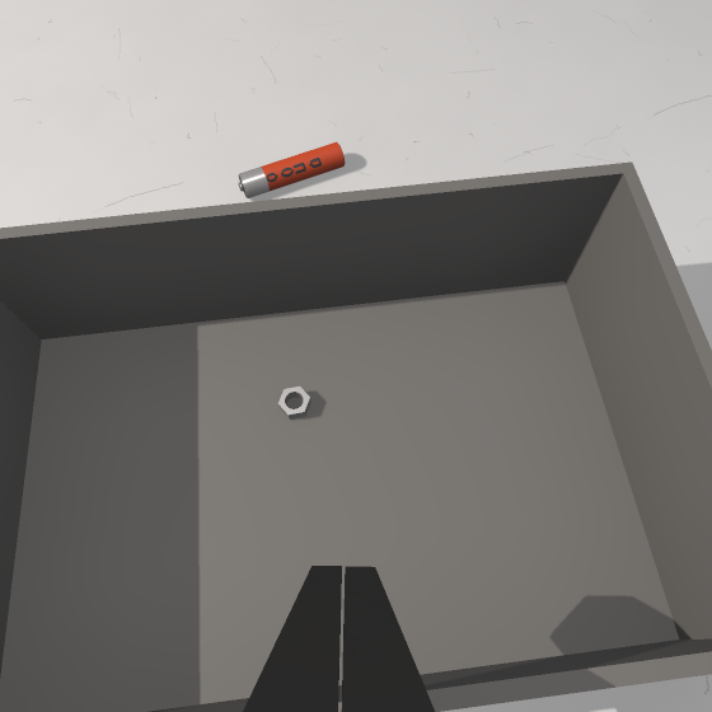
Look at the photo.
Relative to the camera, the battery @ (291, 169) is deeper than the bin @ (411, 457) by 47 mm.
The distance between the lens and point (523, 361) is 215 mm.
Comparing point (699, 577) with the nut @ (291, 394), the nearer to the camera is point (699, 577).
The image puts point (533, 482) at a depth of 196 mm.
